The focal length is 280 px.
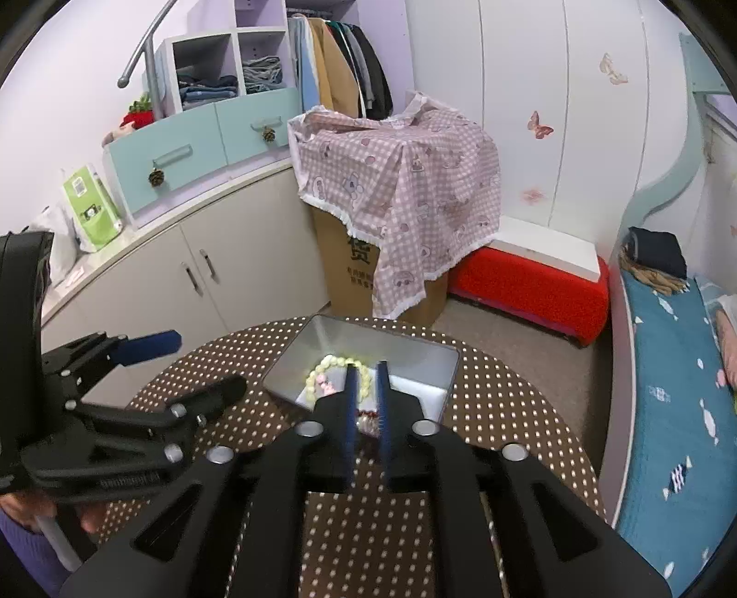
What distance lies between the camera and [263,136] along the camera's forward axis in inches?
34.26

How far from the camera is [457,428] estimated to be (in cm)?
23.6

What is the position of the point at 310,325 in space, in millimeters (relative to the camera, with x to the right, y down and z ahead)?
(-56, 26, 270)

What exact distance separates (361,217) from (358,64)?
819 millimetres

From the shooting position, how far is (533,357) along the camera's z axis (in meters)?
1.099

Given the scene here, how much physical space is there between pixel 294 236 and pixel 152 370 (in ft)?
2.317

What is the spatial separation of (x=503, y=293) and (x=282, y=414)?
117.2 centimetres

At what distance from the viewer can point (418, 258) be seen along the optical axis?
2.716ft

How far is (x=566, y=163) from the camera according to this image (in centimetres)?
96.6

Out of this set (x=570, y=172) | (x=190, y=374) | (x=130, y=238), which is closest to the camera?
(x=190, y=374)

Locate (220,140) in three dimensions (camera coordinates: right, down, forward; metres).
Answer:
(-0.486, -0.528, 0.747)

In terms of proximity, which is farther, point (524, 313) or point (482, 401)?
point (524, 313)

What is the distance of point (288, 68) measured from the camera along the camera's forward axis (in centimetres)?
83.6

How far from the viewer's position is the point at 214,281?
823mm

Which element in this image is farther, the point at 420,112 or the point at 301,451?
the point at 420,112

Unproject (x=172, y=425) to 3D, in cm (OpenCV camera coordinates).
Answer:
(-8.2, 5.3, 9.0)

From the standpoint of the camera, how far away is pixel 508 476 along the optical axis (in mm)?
55

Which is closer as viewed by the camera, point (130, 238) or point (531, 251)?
point (130, 238)

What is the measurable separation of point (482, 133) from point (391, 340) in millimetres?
1150

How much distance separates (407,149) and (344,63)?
647 millimetres

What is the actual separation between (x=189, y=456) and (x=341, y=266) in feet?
3.572

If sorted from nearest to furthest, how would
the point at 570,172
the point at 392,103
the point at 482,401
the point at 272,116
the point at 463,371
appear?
the point at 482,401 < the point at 463,371 < the point at 272,116 < the point at 570,172 < the point at 392,103

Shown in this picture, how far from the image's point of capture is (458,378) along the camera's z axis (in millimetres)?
278
